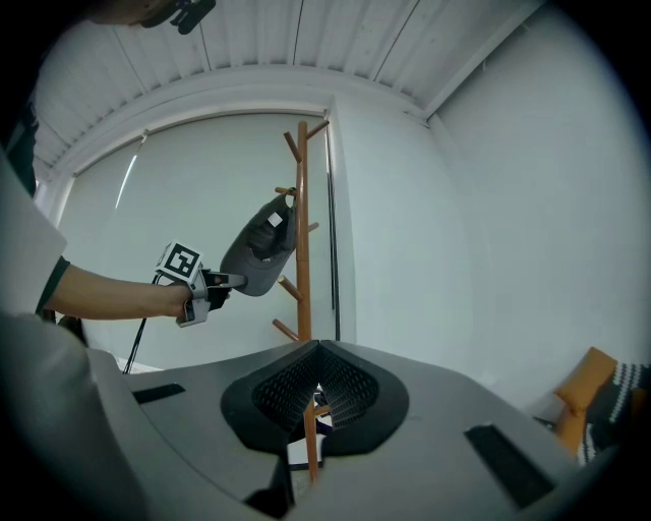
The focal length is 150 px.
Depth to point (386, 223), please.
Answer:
29.1 in.
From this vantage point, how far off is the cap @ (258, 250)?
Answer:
15.0 in.
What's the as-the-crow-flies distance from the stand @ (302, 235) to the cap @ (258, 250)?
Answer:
4.9 in.
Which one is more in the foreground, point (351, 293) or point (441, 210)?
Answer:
Point (351, 293).
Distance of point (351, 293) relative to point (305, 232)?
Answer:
16.8 in.
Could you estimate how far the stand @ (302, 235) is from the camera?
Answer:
14.5 in.
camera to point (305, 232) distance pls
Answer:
14.7 in.
